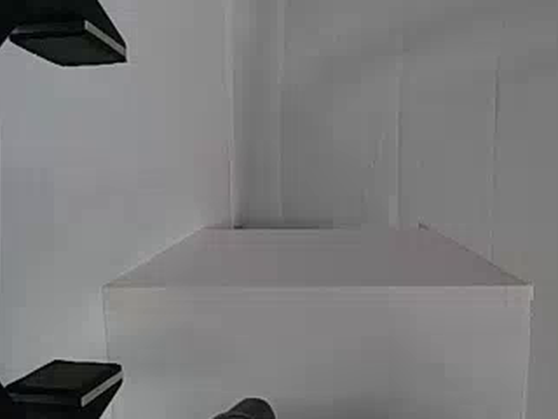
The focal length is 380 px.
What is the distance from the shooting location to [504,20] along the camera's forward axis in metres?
0.847

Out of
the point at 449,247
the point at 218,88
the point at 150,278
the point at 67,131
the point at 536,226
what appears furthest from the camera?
the point at 536,226

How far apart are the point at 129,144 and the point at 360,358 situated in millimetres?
332

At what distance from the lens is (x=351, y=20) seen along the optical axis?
87.9 centimetres

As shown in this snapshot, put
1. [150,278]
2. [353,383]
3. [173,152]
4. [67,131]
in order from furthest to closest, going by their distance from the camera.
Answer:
[173,152], [150,278], [353,383], [67,131]

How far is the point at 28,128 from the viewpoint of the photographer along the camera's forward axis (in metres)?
0.285

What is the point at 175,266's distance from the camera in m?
0.438

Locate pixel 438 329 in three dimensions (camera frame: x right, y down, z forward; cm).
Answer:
(15.0, 11.2, 33.9)

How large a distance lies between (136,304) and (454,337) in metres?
0.301

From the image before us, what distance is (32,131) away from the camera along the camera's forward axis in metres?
0.289

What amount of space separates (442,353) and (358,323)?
85 millimetres

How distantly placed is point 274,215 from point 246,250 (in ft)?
1.447

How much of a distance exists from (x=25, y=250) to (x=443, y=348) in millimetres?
354

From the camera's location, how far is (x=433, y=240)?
0.538m

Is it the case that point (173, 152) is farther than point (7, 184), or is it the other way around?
point (173, 152)

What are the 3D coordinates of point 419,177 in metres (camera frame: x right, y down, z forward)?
(0.347, -0.079, 0.900)

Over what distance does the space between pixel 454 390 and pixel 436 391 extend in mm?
17

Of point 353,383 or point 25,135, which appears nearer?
point 25,135

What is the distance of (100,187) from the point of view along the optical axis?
372 mm

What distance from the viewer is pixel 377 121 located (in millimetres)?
898

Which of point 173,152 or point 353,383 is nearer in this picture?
point 353,383

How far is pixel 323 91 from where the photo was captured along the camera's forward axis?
2.960 feet

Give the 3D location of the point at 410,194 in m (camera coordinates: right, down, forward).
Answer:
(0.327, -0.037, 0.906)
